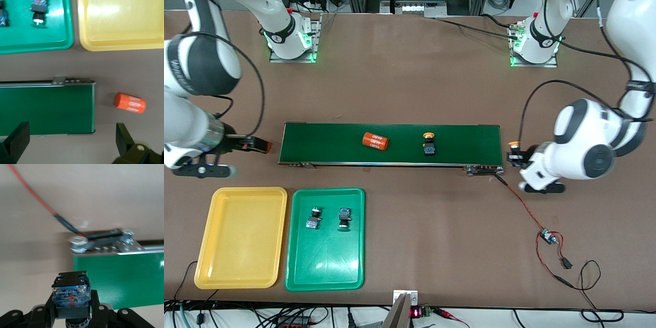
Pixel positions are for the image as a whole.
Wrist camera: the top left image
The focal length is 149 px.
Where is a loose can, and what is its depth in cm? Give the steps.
Pixel: (130, 103)
Edge pixels: (114, 99), (145, 107)
Span in pixels = √((145 − 114)² + (107 − 99)²) = 32 px
True span ≈ 9.3 cm
Depth = focal length × true span ÷ span in pixels = 149 × 9.3 ÷ 32 = 43.3 cm
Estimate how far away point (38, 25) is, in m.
0.40
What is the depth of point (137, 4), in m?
0.39
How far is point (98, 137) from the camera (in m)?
0.51
